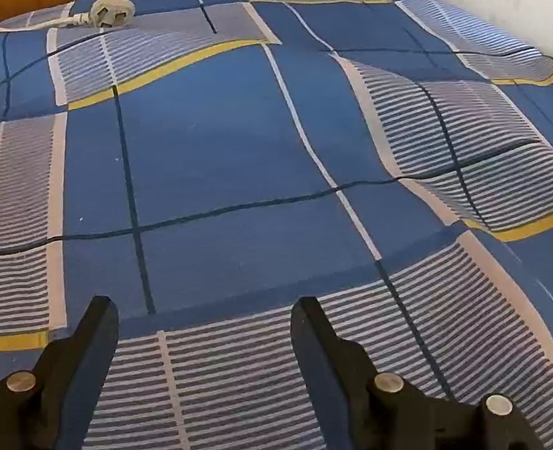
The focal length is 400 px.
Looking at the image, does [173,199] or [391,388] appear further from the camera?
[173,199]

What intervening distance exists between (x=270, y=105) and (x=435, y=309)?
139 mm

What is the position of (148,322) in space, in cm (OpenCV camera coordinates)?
(-4.7, 3.7, 14.0)

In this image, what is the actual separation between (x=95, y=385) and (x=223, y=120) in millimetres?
165

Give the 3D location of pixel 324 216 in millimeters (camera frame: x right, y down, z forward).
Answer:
(23, -4, 184)

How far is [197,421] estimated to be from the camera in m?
0.119

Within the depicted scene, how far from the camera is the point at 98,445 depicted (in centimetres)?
10.7

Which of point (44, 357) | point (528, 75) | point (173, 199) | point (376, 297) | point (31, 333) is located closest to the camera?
point (44, 357)

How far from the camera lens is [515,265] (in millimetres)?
155

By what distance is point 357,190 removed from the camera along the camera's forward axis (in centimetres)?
19.7

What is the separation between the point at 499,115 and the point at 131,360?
28.7 centimetres

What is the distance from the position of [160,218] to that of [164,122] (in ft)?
0.232

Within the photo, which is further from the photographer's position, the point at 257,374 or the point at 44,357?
the point at 257,374

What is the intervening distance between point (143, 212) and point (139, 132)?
0.198ft

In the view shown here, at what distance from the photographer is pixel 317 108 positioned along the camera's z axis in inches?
8.52

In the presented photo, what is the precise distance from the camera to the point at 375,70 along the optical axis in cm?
21.6

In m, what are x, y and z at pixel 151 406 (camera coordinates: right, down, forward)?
(-0.040, 0.062, 0.120)

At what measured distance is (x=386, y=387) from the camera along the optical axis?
0.079 metres

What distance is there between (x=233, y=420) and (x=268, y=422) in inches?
0.47

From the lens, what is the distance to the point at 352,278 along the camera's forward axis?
0.163 m

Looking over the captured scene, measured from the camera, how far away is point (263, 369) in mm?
135

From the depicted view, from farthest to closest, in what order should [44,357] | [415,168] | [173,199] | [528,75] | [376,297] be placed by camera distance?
[528,75] > [415,168] > [173,199] > [376,297] > [44,357]

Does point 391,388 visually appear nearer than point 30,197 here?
Yes
